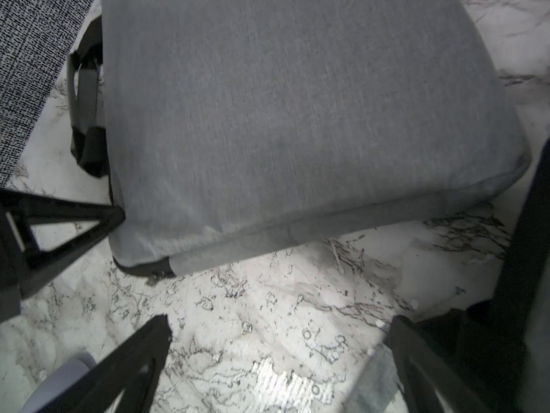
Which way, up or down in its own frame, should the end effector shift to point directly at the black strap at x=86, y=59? Up.
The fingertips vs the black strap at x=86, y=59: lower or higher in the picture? Lower.
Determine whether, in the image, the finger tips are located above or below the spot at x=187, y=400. Above.
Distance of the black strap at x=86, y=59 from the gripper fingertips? 0.373 metres.
